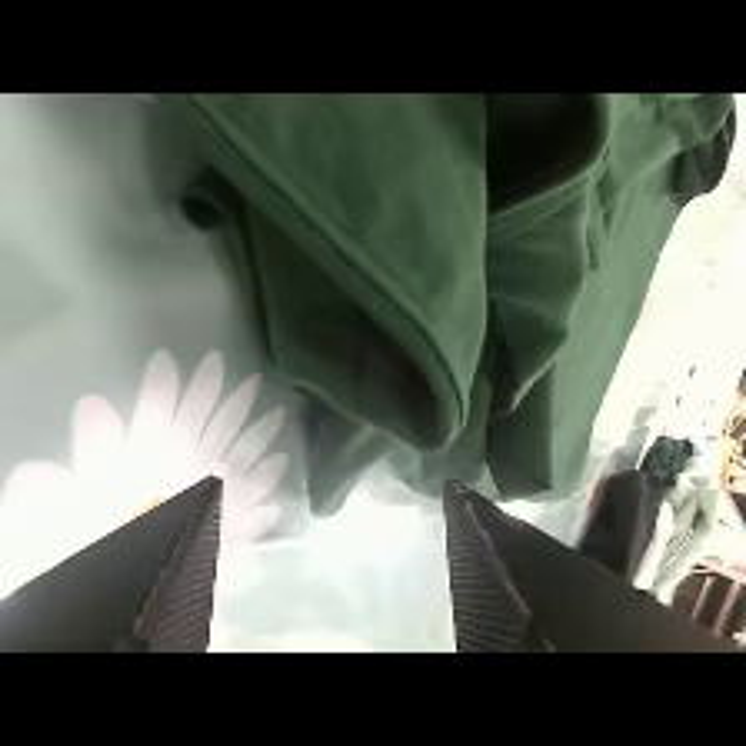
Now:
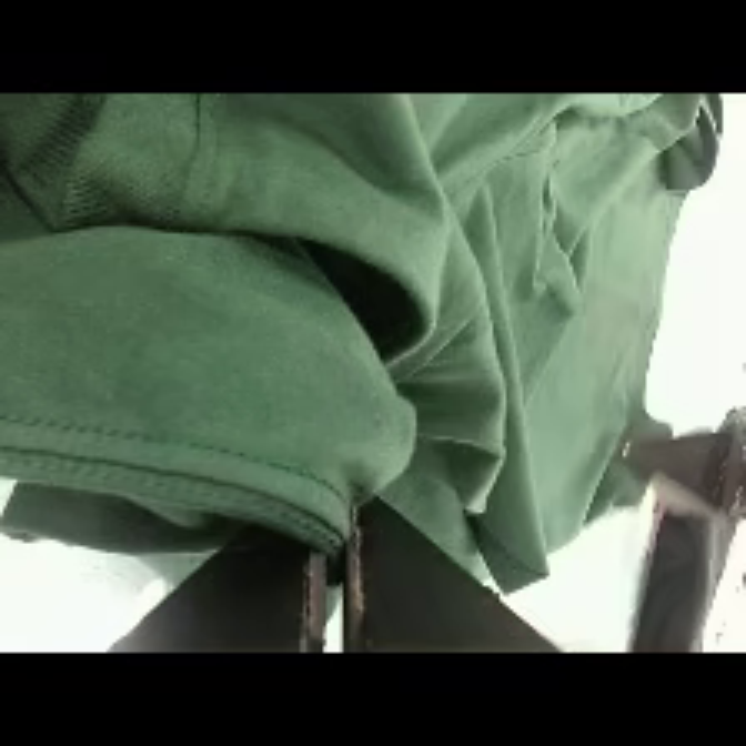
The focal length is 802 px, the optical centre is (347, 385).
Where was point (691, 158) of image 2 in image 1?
[700, 168]
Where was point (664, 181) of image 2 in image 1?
[673, 184]
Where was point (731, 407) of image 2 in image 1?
[667, 429]
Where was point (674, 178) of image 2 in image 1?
[683, 182]
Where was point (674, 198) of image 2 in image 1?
[674, 204]
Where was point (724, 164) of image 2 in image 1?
[717, 189]
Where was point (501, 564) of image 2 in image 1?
[508, 474]
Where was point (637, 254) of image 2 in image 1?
[643, 242]
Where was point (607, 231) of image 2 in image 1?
[628, 209]
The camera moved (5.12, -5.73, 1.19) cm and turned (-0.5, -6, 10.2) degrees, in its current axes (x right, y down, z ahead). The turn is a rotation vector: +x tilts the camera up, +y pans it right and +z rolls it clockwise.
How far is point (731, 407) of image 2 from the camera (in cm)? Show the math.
Match in image 1: (667, 429)
Lens distortion: small
Corrected for the turn = (667, 429) rotated by (0.5, 6, -10.2) degrees = (771, 356)
Disparity in y = 356 - 407 = -51 px
Pixels from centre = 356 - 385 = -29 px
Depth = (focal length × move down - pixels from centre × move ahead) / disparity = (802 × (-5.73) - (-29) × 1.19) / (-51) = (-4595.46 - (-34.51)) / (-51) = -4560.95 / (-51) = 89.4 cm
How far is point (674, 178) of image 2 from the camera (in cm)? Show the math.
Match in image 1: (683, 182)
Lens distortion: small
Corrected for the turn = (683, 182) rotated by (0.5, 6, -10.2) degrees = (742, 97)
Disparity in y = 97 - 178 = -81 px
Pixels from centre = 97 - 385 = -288 px
Depth = (focal length × move down - pixels from centre × move ahead) / disparity = (802 × (-5.73) - (-288) × 1.19) / (-81) = (-4595.46 - (-342.72)) / (-81) = -4252.74 / (-81) = 52.5 cm
